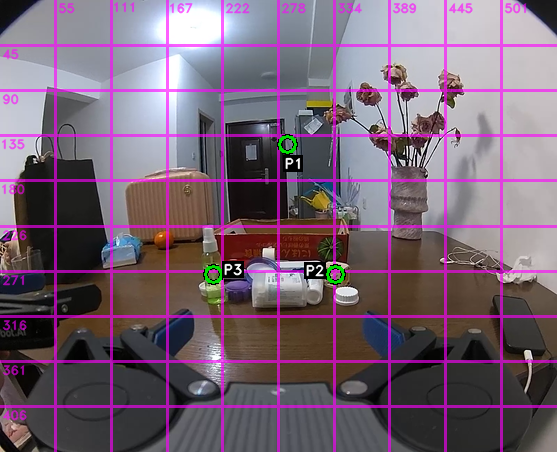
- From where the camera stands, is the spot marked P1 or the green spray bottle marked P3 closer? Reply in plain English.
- That would be the green spray bottle marked P3.
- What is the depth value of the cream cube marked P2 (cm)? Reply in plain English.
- 45.0 centimetres, roughly.
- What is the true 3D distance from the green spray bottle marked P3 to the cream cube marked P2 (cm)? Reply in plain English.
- Looks like 21.0 centimetres.
